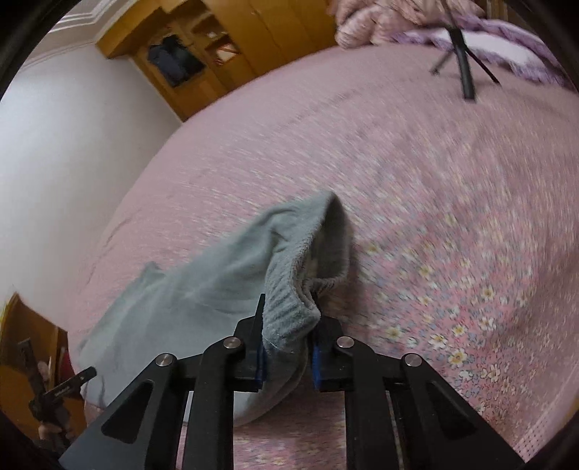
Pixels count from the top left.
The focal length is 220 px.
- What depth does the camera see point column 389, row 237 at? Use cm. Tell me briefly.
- Roughly 16.3 cm from the viewpoint.
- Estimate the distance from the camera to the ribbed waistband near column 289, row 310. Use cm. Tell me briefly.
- Approximately 8.5 cm.
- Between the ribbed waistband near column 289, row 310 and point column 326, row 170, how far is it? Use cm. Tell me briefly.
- It's about 18.1 cm.
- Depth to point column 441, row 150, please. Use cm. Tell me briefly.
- I'd estimate 17.6 cm.
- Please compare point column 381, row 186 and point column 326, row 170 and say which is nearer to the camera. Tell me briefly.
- Point column 381, row 186 is closest.
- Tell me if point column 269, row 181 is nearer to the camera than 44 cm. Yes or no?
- Yes.
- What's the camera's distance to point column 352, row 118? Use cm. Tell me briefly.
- Estimated at 26.8 cm.
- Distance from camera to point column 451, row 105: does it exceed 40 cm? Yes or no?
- No.
